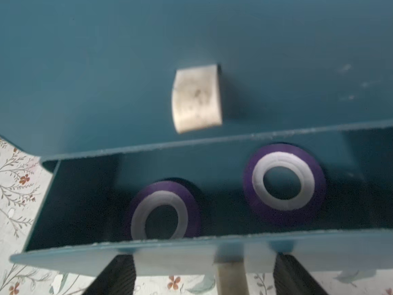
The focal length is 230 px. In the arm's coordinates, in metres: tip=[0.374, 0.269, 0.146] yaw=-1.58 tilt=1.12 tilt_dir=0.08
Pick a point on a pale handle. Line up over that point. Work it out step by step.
Pale handle: pixel (232, 292)
Going straight down, the gripper lands at: (211, 275)
Error right in the picture ≈ 0.010 m
Error up in the picture ≈ -0.007 m
Picture right, in the arm's axes = (cos(yaw), sin(yaw)) = (cos(-1.58), sin(-1.58)) = (-0.009, -1.000)
Picture up, in the arm's axes = (-sin(yaw), cos(yaw)) = (1.000, -0.009)
Move = error right × picture right + error up × picture up = 0.010 × (-0.009, -1.000) + (-0.007) × (1.000, -0.009) = (-0.007, -0.010) m
Goal = tip + move = (0.374, 0.269) + (-0.007, -0.010) = (0.367, 0.259) m
Distance to move = √((-0.007)² + (-0.010)²) = 0.012 m
Lined up before the move (within 0.02 m)? 0.012 < 0.02, so yes
